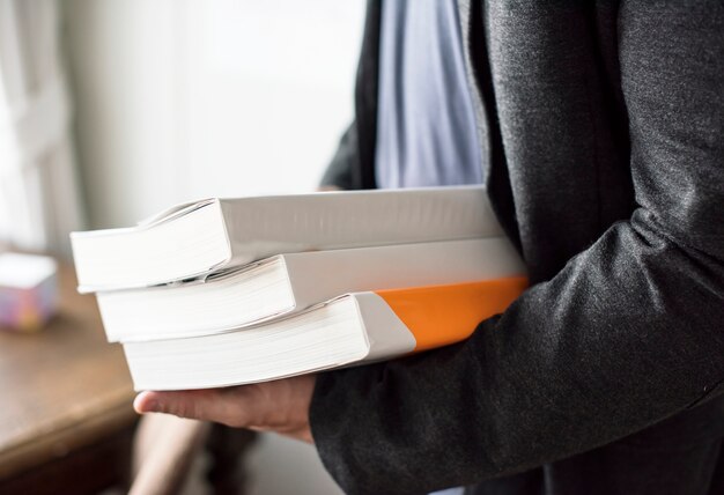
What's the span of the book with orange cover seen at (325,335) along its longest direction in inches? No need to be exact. 10
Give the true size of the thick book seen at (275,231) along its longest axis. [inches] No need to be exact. 10
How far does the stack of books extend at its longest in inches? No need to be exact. 11
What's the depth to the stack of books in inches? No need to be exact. 26
